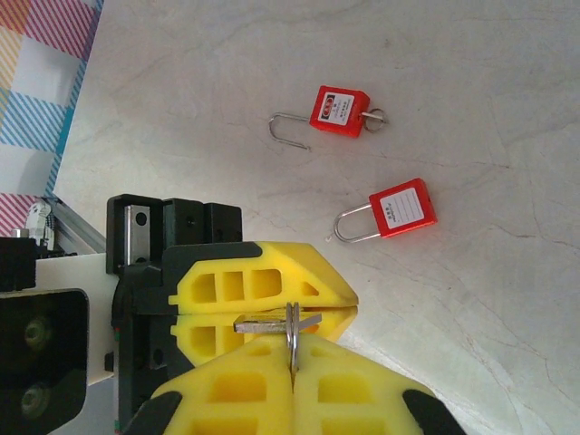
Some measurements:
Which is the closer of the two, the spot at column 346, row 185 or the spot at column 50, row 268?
the spot at column 50, row 268

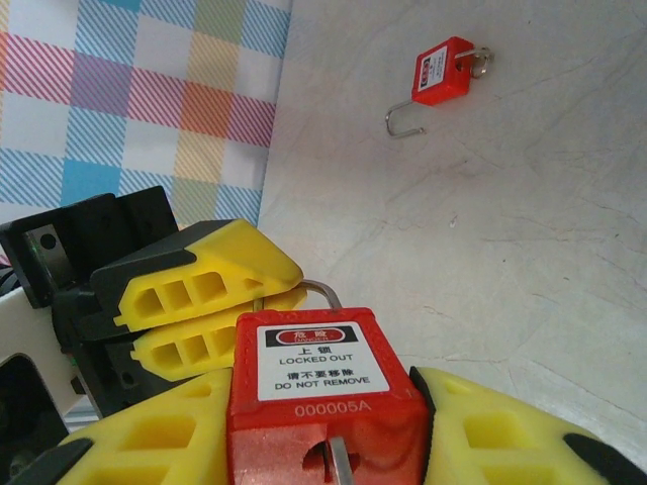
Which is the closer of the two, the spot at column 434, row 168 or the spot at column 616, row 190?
the spot at column 616, row 190

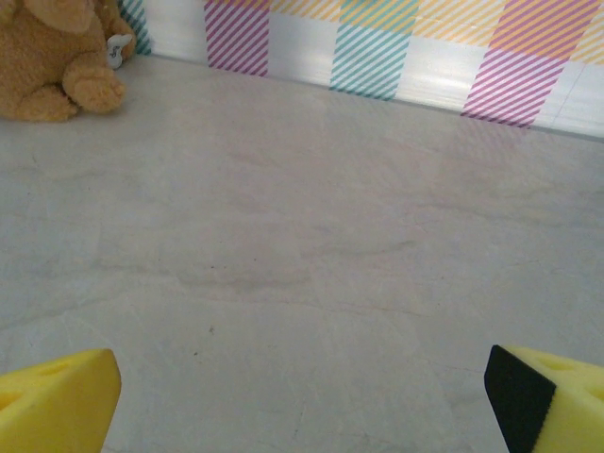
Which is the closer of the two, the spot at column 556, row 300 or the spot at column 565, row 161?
the spot at column 556, row 300

